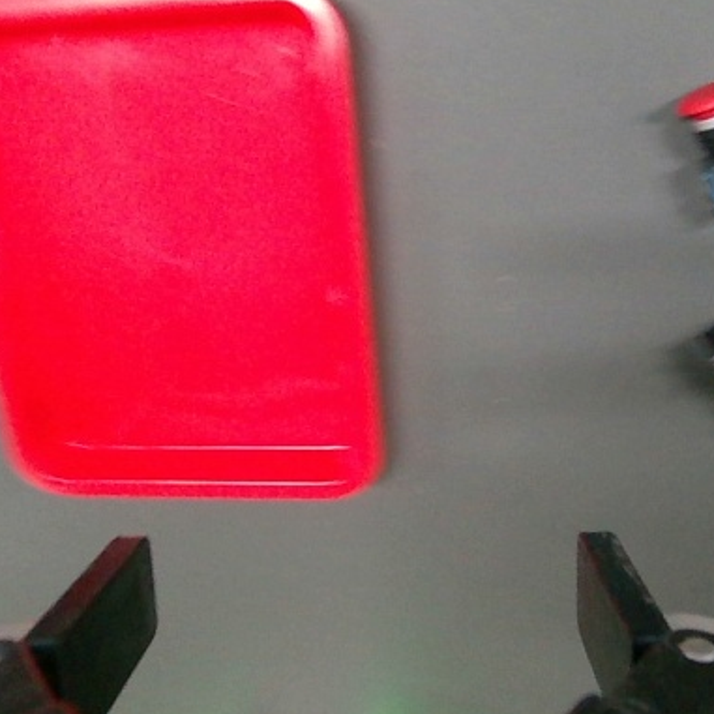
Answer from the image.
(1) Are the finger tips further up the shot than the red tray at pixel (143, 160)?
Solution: no
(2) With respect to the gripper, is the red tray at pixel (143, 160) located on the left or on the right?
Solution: left
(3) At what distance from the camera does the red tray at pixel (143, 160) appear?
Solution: 0.455 m
